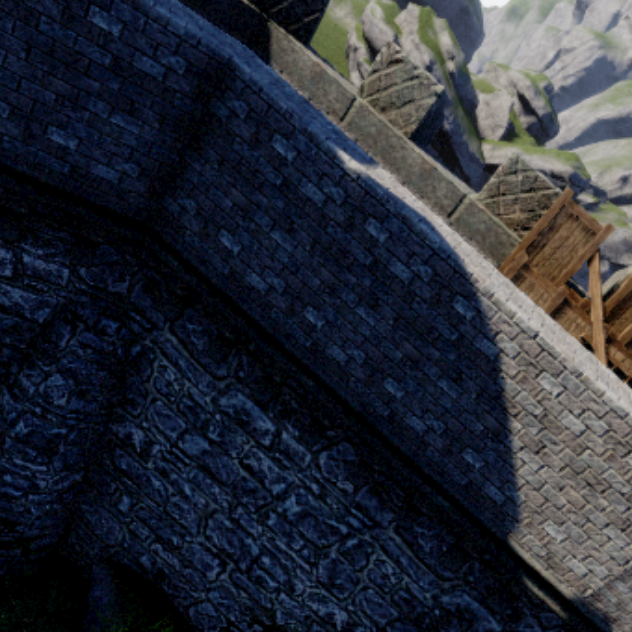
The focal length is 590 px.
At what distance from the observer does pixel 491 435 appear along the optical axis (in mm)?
7675

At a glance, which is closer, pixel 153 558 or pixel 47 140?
pixel 47 140

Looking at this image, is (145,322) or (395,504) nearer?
(395,504)

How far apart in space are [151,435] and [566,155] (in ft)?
206

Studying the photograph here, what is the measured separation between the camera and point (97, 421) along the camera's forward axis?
11.0m

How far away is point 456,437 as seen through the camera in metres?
7.90

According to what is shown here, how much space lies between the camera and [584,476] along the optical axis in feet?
23.7

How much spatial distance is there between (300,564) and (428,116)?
853 cm

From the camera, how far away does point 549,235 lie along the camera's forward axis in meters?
10.5

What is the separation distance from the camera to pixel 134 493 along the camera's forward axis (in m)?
11.4

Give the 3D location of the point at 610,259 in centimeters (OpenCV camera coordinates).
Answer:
(3492, -644, 6886)

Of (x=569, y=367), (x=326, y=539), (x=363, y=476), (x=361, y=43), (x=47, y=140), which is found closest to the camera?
(x=569, y=367)

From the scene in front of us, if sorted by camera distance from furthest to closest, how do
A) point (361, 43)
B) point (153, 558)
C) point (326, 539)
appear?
point (361, 43)
point (153, 558)
point (326, 539)

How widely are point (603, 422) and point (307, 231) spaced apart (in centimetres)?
456

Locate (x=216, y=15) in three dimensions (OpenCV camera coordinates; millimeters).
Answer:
(-1660, -5161, 11906)

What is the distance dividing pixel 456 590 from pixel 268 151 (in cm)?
714

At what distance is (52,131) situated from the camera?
8305 mm

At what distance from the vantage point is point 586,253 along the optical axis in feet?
33.9

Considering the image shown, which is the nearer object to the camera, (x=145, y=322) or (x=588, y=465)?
(x=588, y=465)

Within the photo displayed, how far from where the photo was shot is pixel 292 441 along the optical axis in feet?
31.7

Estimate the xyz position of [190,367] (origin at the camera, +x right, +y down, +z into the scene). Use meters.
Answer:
(-2.04, 0.93, 10.20)

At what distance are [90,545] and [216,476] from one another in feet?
13.0

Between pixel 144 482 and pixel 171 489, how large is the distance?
618 mm
